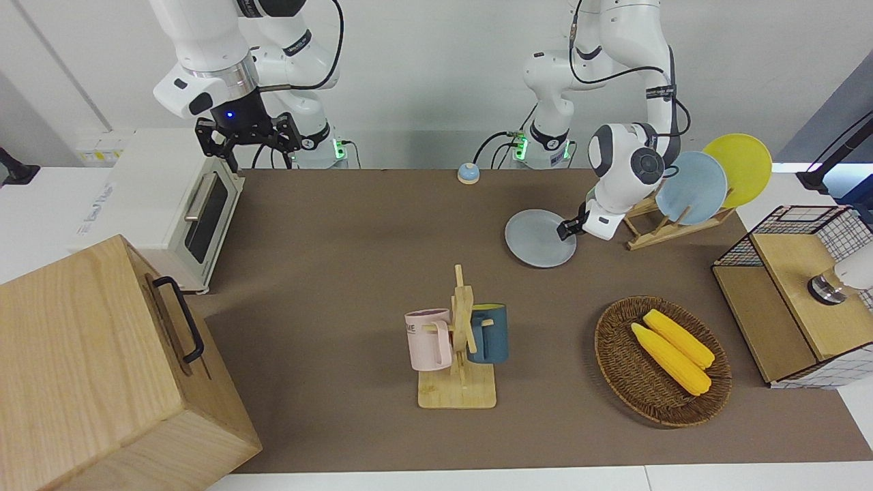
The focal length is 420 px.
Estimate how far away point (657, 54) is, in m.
0.817
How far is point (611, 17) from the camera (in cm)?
80.8
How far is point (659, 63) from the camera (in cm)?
82.7
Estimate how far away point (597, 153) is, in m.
0.868
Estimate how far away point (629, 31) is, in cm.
79.6
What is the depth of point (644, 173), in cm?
78.2
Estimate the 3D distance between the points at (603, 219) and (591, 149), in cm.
15.4
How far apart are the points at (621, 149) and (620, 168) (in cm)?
4.0
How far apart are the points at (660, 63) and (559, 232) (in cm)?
41.9
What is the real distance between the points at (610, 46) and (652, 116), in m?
0.177
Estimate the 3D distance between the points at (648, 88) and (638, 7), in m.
0.170
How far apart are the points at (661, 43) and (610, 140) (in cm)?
20.3
